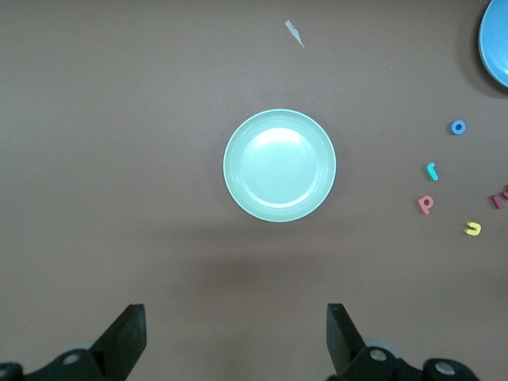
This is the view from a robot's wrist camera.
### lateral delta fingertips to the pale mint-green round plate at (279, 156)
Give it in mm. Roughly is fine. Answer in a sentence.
The TCP must translate sideways to align with the pale mint-green round plate at (279, 156), by 52 mm right.

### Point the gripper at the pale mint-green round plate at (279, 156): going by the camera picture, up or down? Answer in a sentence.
Judging by the wrist camera, the tool tip reaches alignment with the pale mint-green round plate at (279, 156) by moving up.

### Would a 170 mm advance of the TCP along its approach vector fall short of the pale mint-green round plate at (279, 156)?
yes

